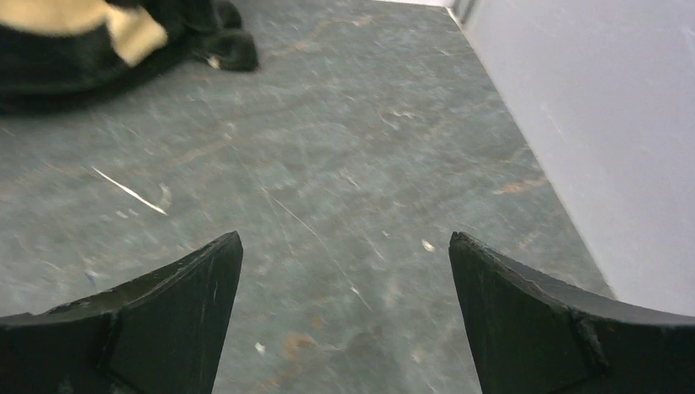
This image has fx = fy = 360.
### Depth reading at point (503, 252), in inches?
Approx. 11.6 inches

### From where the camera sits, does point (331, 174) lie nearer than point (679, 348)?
No

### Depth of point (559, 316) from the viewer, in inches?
Approx. 2.8 inches

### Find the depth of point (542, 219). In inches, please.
Approx. 12.7 inches

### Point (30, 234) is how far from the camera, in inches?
Approx. 9.4 inches

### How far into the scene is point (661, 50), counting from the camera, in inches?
Approx. 11.0 inches

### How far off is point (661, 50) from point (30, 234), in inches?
Approx. 18.7 inches

